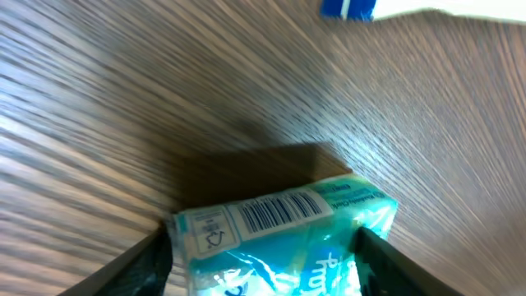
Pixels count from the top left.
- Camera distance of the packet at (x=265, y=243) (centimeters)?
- 8.0 centimeters.
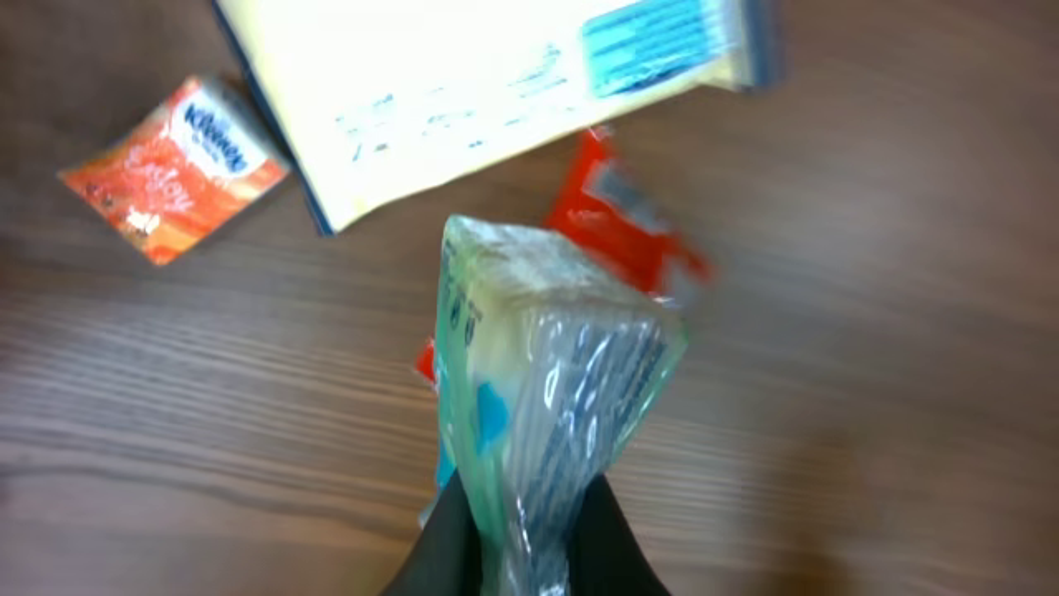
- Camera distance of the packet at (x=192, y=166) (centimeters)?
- 22.8 centimeters.
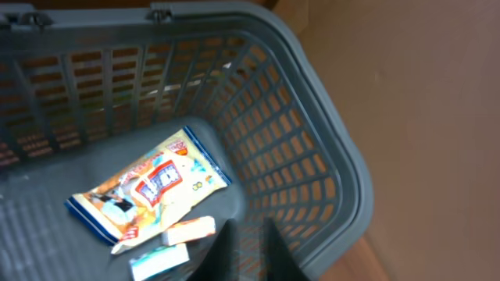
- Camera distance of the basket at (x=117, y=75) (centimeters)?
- 28.5 centimeters.
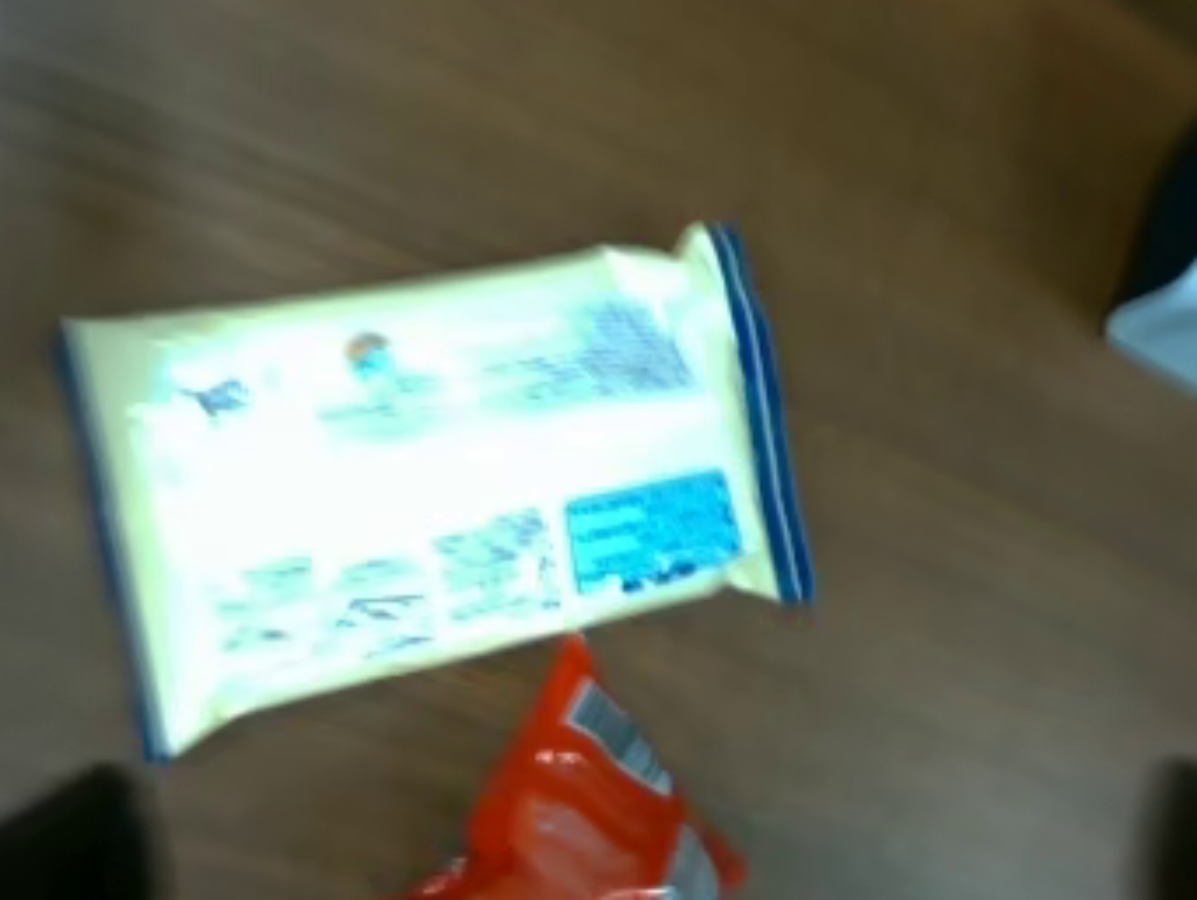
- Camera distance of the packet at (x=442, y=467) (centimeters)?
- 37.0 centimeters.
